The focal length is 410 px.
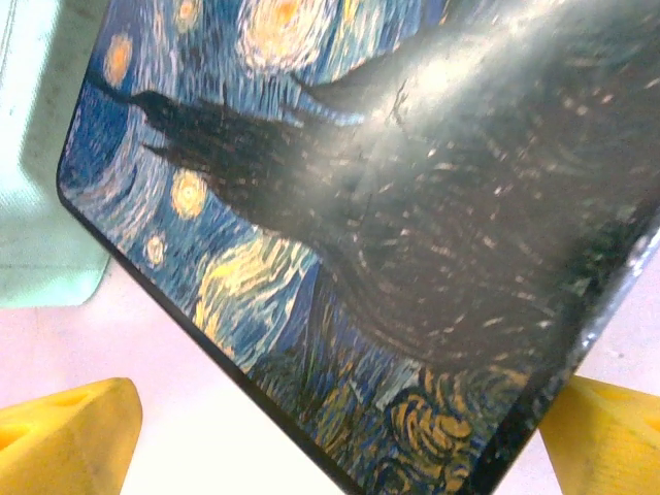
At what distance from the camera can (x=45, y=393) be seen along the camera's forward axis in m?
0.328

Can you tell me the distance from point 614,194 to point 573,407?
0.142 ft

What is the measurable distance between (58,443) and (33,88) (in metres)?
0.191

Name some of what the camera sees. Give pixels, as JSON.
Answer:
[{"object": "painted box", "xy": [413, 205]}]

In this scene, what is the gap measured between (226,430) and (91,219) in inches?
5.32

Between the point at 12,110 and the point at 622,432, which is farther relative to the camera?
the point at 12,110

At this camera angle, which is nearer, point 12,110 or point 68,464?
point 68,464

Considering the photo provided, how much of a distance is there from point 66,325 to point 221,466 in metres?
0.184

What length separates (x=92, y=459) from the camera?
78 millimetres

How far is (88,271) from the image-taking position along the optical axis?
266 millimetres

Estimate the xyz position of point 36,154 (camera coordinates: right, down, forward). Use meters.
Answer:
(-0.154, -0.049, 0.210)

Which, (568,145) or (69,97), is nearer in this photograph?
(568,145)

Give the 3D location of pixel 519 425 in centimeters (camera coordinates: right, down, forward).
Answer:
(4.0, 3.8, 8.6)

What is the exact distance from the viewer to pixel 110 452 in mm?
84

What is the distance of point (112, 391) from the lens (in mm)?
85

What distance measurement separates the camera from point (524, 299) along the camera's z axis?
8.6 centimetres

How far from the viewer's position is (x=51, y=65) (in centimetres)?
19.3

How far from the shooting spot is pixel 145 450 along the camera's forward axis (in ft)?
0.840
